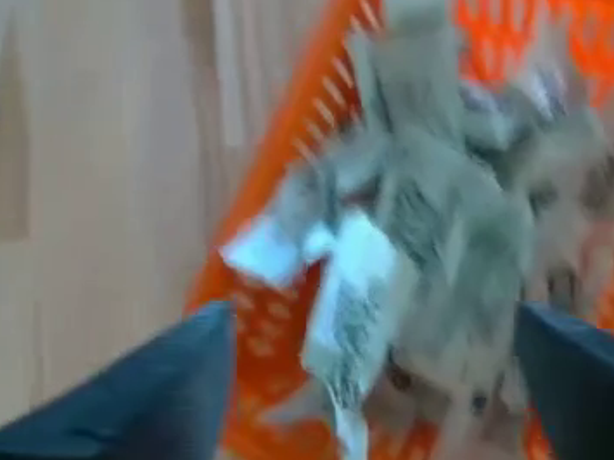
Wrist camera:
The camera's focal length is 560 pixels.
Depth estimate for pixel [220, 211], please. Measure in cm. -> 22 cm
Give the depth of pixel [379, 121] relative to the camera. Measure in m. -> 0.16 m
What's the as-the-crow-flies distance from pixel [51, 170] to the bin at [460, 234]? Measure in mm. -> 187 mm
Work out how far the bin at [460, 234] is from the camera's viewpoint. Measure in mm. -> 153 mm
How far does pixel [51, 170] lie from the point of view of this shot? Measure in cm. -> 25 cm
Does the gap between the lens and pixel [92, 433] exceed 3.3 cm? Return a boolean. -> true
